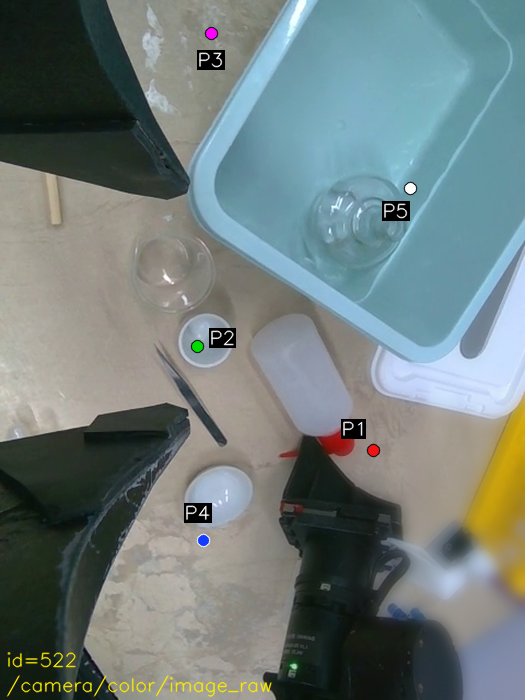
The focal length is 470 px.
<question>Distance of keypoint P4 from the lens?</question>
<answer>48.3 centimetres.</answer>
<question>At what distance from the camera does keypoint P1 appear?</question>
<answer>52.0 centimetres.</answer>
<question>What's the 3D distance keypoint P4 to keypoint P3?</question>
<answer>45.5 centimetres.</answer>
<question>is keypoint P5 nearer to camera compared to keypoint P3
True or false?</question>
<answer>False.</answer>
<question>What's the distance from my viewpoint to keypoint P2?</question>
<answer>38.7 centimetres.</answer>
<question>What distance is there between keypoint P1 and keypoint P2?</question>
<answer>24.7 centimetres.</answer>
